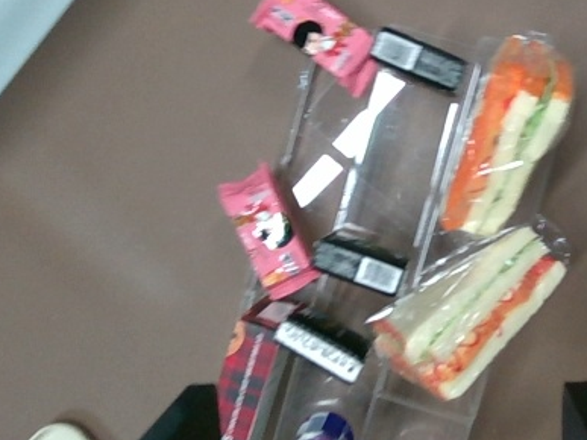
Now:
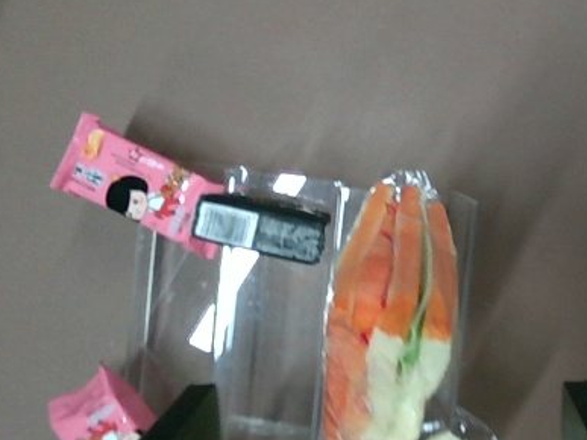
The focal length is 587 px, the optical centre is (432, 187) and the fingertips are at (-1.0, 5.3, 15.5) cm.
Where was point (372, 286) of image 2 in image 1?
[517, 71]
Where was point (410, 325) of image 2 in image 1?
[543, 91]
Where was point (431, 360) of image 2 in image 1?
[554, 113]
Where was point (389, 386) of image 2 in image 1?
[512, 146]
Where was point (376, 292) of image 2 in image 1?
[521, 73]
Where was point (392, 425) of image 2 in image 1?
[499, 196]
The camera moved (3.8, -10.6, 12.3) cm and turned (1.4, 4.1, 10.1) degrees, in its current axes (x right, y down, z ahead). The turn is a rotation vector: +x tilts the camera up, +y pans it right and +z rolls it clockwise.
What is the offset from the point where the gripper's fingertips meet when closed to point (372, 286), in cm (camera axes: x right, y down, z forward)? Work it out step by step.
Match in image 1: (517, 71)
Lens distortion: small
With the camera's turn undone = (517, 71) rotated by (-1.4, -4.1, -10.1) degrees = (454, 77)
Shift in y = 77 - 286 = -209 px
Pixels from centre = 77 - 187 = -110 px
Depth = (focal length · move down - pixels from centre · move ahead) / shift = (587 · (-10.6) - (-110) · 12.3) / (-209) = (-6222.2 - (-1353)) / (-209) = -4869.2 / (-209) = 23.3 cm
Right of the camera = (x - centre x) · depth / focal length = (372 - 432) · 23.3 / 587 = -2.4 cm
Down from the camera = (y - centre y) · depth / focal length = (286 - 187) · 23.3 / 587 = 3.9 cm
From the fingertips = (right, down, depth) - fingertips = (-2.4, 3.9, 23.3) - (-1.0, 5.3, 15.5) = (-1.4, -1.4, 7.8) cm
Between the fingers? no
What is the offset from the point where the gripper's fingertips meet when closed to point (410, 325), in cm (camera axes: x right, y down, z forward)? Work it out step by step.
Match in image 1: (543, 91)
Lens distortion: small
With the camera's turn undone = (543, 91) rotated by (-1.4, -4.1, -10.1) degrees = (483, 92)
Shift in y = 92 - 325 = -233 px
Pixels from centre = 92 - 187 = -95 px
Depth = (focal length · move down - pixels from centre · move ahead) / shift = (587 · (-10.6) - (-95) · 12.3) / (-233) = (-6222.2 - (-1168.5)) / (-233) = -5053.7 / (-233) = 21.7 cm
Right of the camera = (x - centre x) · depth / focal length = (410 - 432) · 21.7 / 587 = -0.8 cm
Down from the camera = (y - centre y) · depth / focal length = (325 - 187) · 21.7 / 587 = 5.1 cm
From the fingertips = (right, down, depth) - fingertips = (-0.8, 5.1, 21.7) - (-1.0, 5.3, 15.5) = (0.2, -0.2, 6.2) cm
Between the fingers? no
